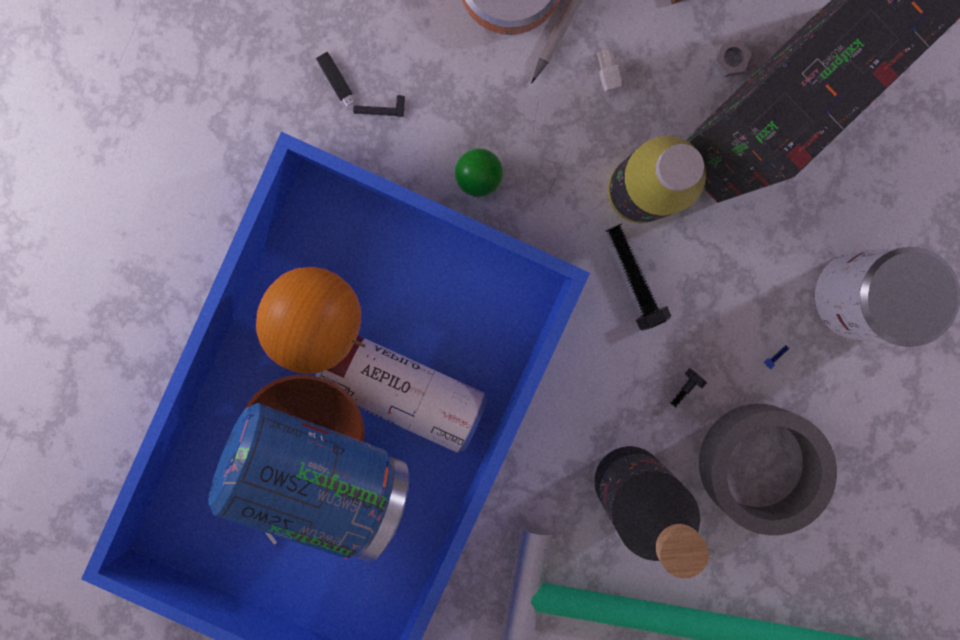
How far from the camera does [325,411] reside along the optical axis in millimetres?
818

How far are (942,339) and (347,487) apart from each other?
51.3cm

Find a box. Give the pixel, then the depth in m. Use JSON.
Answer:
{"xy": [814, 90], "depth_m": 0.638}

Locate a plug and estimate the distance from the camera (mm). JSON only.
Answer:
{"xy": [609, 70], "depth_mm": 833}

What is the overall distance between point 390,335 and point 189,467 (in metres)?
0.203

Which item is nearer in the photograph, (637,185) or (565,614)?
(637,185)

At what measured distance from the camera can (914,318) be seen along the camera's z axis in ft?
2.433

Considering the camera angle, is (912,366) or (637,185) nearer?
(637,185)

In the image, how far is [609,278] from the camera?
850 millimetres

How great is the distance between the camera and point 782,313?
0.852 metres

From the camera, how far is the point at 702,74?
84.4 centimetres

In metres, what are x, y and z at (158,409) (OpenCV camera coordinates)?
(-0.248, 0.069, 0.779)

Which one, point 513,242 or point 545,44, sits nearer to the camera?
point 513,242

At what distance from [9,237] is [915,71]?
77.1cm

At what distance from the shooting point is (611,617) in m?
0.836

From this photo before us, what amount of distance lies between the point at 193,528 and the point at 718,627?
447mm

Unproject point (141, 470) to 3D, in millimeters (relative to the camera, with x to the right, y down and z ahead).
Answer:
(-262, 116, 781)

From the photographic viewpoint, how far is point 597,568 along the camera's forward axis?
860 millimetres

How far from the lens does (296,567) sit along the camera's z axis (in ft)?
2.810
